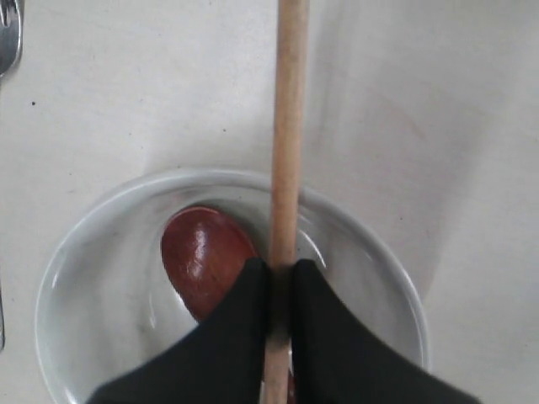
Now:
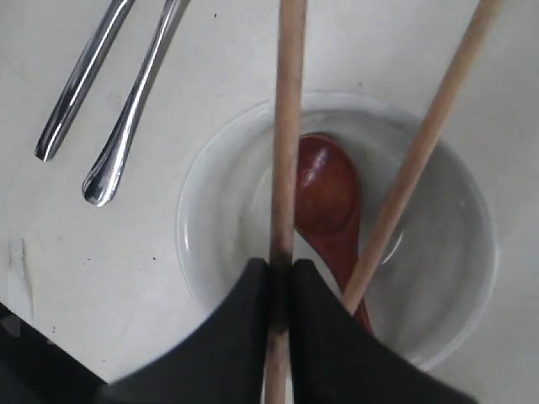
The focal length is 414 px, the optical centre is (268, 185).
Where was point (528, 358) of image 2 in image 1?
[518, 370]
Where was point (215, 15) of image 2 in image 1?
[34, 104]
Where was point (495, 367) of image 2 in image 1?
[487, 392]
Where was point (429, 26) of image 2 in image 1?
[272, 47]
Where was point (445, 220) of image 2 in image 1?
[362, 265]
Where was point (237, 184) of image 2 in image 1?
[120, 295]
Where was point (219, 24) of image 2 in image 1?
[43, 116]
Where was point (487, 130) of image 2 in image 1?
[377, 139]
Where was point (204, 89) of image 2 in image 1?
[54, 192]
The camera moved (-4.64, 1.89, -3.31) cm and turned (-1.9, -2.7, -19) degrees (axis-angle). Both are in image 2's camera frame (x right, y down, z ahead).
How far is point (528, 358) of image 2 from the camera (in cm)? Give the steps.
Match in image 1: (518, 370)
Lens distortion: small
With the camera's turn undone = (518, 370) rotated by (1.9, 2.7, 19) degrees = (467, 433)
Parallax in y = 433 - 358 = 75 px
Pixels from centre = 433 - 185 = 248 px
Depth = (focal length · move down - pixels from centre · move ahead) / parallax = (414 · 1.89 - 248 · (-3.31)) / 75 = (782.46 - (-820.88)) / 75 = 1603.34 / 75 = 21.4 cm
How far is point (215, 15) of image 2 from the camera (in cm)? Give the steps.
Match in image 1: (34, 104)
Lens distortion: small
With the camera's turn undone = (34, 104) rotated by (1.9, 2.7, 19) degrees = (97, 24)
Parallax in x = 97 - 215 = -118 px
Pixels from centre = 97 - 268 = -171 px
Depth = (focal length · move right - pixels from centre · move ahead) / parallax = (414 · (-4.64) - (-171) · (-3.31)) / (-118) = (-1920.96 - 566.01) / (-118) = -2486.97 / (-118) = 21.1 cm
